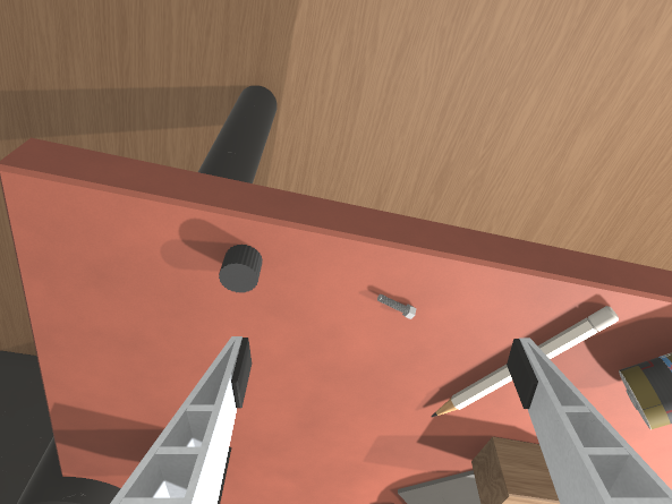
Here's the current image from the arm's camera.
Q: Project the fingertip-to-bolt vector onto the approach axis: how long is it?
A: 92 mm.
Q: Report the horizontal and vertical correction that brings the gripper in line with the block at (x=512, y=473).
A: 95 mm to the right; 192 mm down.
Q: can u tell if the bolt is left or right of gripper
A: Right.
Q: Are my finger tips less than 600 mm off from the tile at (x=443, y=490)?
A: Yes.
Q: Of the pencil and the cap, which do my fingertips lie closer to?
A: The cap.
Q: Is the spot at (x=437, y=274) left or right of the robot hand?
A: Right.
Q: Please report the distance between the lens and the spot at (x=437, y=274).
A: 227 mm.
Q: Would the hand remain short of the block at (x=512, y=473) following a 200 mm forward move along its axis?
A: No.
